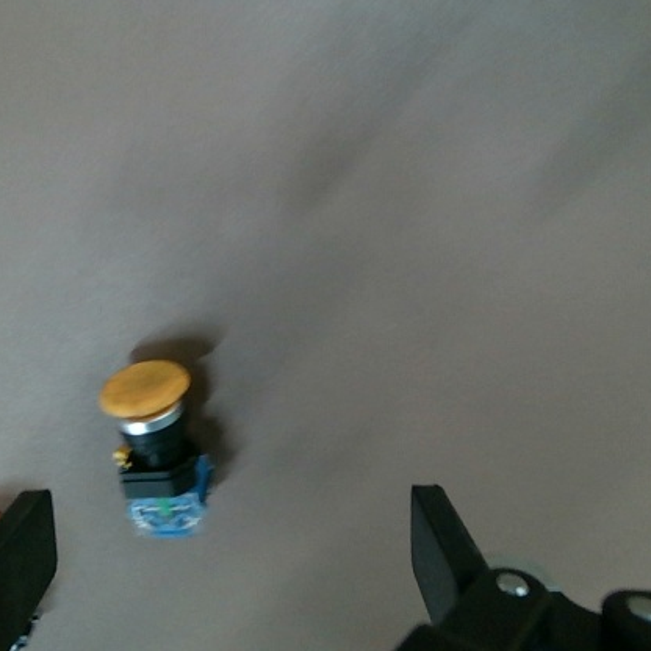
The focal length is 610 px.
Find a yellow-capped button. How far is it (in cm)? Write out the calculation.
Position in the image: (146, 388)
Edge pixels: (100, 400), (189, 378)
Span in pixels = √((189 − 100)² + (400 − 378)²) = 92 px
Actual span ≈ 3.8 cm
Distance = focal length × actual span ÷ span in pixels = 610 × 3.8 ÷ 92 = 25.2 cm
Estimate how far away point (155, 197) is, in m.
0.254
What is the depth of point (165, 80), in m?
0.238
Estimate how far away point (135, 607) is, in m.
0.333
